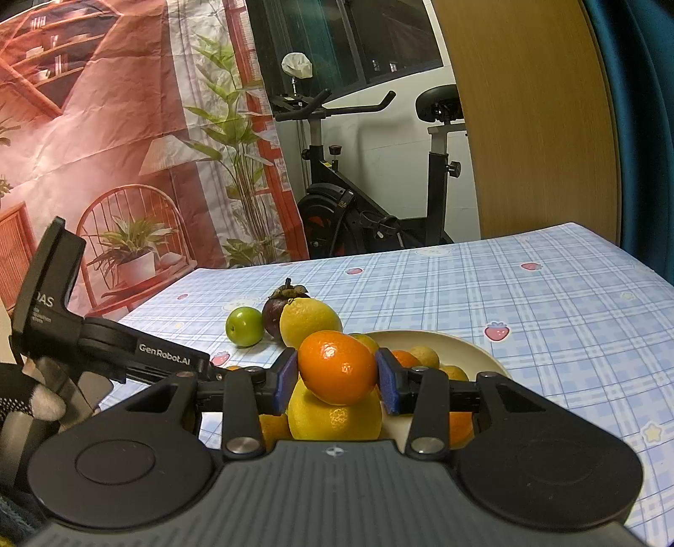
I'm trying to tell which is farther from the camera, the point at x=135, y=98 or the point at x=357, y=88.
The point at x=357, y=88.

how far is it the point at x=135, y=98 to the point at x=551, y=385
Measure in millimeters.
1203 mm.

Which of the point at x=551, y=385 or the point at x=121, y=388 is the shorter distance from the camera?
The point at x=551, y=385.

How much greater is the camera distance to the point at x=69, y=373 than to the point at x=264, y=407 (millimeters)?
68 mm.

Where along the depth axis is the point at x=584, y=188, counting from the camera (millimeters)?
407 mm.

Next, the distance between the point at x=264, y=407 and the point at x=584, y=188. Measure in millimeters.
599 mm.

